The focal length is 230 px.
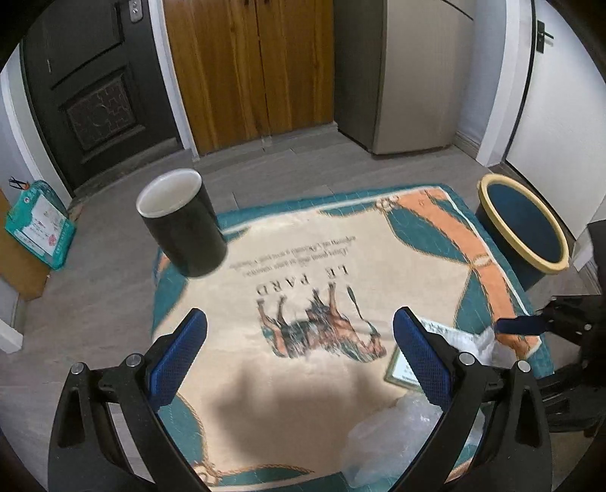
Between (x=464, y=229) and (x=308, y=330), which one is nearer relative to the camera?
(x=308, y=330)

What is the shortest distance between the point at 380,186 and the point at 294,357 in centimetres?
68.6

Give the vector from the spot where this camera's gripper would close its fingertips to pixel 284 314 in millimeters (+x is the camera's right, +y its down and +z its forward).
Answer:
(-17, 38, 117)

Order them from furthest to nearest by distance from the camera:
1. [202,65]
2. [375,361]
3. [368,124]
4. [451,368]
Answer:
[368,124], [202,65], [375,361], [451,368]

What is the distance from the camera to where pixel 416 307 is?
9.48 inches

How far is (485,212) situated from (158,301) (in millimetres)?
530

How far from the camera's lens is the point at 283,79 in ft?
2.25

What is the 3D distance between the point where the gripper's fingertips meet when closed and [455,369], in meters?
0.09

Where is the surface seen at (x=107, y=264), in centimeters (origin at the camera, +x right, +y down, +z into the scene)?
(-65.9, 5.5, 59.4)

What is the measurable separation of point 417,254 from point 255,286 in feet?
0.71

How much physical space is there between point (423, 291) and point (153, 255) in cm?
69.3

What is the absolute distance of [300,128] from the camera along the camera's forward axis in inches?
34.81

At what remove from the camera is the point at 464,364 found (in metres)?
0.06

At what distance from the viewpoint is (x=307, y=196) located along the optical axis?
28.61 inches

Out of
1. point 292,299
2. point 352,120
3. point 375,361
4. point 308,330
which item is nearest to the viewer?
point 375,361

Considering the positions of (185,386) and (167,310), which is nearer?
(185,386)

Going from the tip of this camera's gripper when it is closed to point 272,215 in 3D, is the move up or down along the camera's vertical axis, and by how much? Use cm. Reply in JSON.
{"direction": "up", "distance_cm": 8.3}

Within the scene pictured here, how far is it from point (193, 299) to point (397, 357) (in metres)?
0.24

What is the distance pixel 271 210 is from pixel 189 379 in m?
0.25

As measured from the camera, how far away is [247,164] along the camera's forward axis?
0.87m

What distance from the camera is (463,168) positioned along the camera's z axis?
84.4cm

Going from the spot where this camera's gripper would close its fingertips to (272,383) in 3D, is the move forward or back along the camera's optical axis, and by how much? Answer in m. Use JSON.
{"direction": "forward", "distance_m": 0.069}

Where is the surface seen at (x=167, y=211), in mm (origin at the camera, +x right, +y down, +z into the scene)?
(-128, -36, 197)

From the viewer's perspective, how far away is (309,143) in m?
0.94

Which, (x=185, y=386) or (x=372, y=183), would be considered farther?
(x=372, y=183)

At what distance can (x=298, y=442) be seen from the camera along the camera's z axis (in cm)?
15.8

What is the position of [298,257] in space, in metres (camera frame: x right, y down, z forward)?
(-0.003, 0.012, 0.294)
